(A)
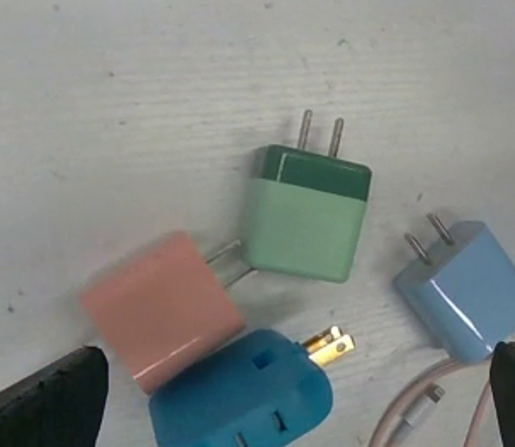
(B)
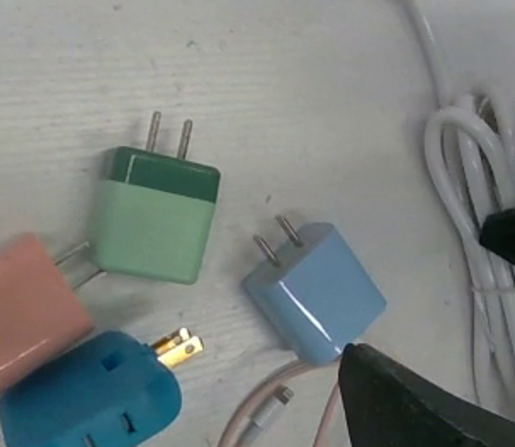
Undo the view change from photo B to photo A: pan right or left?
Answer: right
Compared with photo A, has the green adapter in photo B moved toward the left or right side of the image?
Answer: left
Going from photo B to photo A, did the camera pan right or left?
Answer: left
